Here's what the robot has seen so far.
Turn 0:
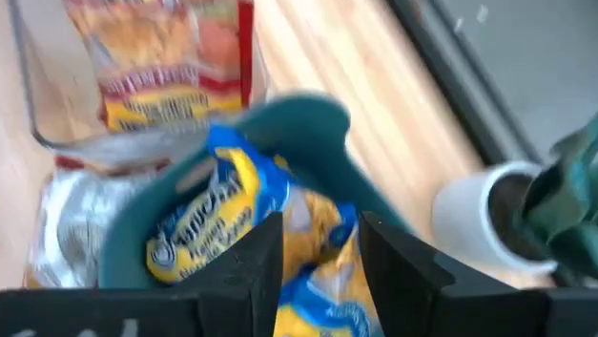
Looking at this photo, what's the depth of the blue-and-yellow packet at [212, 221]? Approx. 0.186 m.
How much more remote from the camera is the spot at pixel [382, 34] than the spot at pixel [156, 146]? Approx. 0.148 m.
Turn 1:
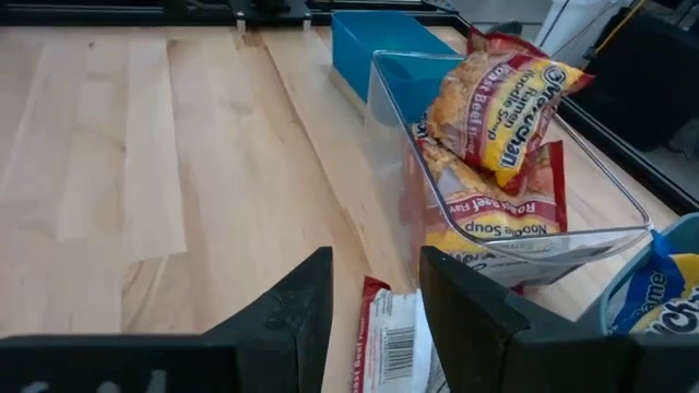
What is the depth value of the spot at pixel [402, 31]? Approx. 0.508 m.
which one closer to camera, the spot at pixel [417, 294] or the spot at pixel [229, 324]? The spot at pixel [229, 324].
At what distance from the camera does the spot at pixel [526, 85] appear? Approx. 0.301 m.
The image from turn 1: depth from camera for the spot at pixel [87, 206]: Approx. 0.292 m.
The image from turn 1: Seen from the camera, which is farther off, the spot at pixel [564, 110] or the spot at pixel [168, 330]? The spot at pixel [564, 110].
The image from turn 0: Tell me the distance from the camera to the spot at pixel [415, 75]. Approx. 0.381 m.
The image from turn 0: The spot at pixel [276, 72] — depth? Approx. 0.342 m.
